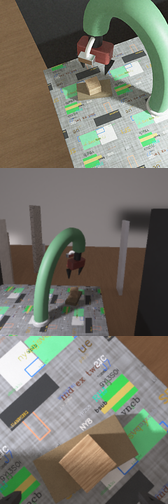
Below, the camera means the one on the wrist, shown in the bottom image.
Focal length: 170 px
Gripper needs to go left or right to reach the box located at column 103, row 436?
right
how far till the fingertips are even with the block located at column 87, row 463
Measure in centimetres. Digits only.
9.0
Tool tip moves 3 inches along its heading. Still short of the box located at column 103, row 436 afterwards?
yes
